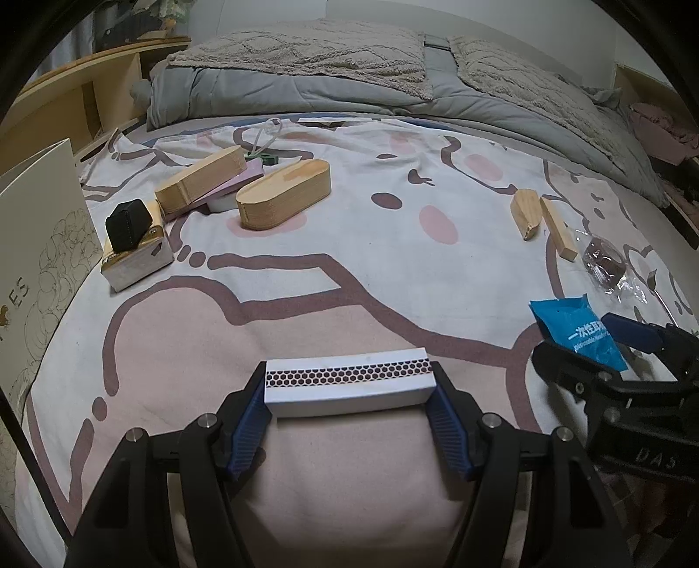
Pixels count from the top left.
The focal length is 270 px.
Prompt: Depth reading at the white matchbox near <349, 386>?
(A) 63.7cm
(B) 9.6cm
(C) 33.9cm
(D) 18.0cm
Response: B

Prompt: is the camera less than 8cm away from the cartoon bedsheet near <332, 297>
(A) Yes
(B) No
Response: B

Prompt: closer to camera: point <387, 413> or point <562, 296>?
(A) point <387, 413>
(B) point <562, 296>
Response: A

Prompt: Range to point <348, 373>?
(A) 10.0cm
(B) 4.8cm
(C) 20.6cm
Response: A

